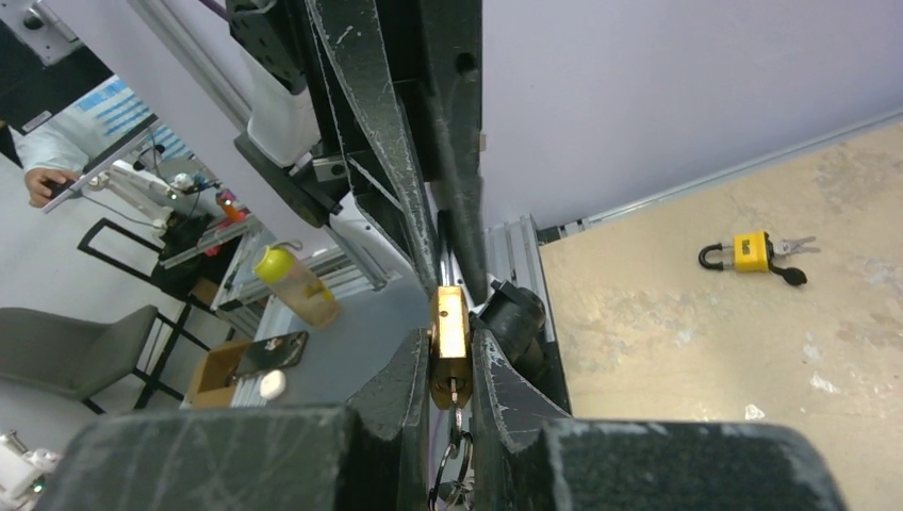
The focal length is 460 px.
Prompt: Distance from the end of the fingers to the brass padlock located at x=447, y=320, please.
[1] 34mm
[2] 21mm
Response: 2

